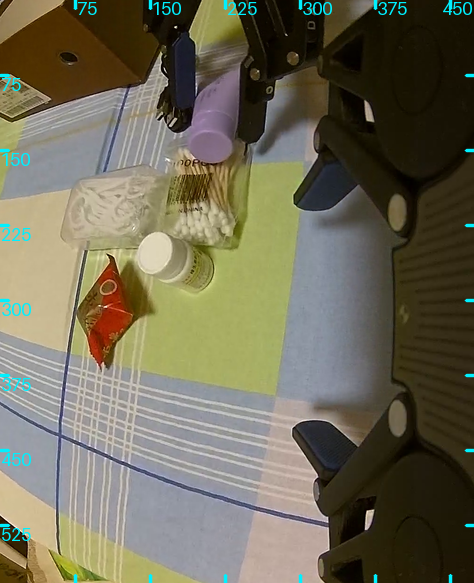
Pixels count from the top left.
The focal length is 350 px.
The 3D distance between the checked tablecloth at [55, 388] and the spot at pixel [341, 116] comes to 0.281m.
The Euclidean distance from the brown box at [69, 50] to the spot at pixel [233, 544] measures 0.411m.
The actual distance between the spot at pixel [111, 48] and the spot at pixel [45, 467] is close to 0.374m.
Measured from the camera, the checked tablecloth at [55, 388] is 0.258m away.
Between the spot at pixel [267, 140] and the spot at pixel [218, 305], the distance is 0.120m.
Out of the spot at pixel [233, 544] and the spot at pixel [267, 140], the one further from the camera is the spot at pixel [267, 140].
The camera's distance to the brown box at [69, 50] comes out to 0.233m.
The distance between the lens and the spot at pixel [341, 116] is 0.086m.
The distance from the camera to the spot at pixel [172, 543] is 0.199m.
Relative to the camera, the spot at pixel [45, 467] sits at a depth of 0.249m.
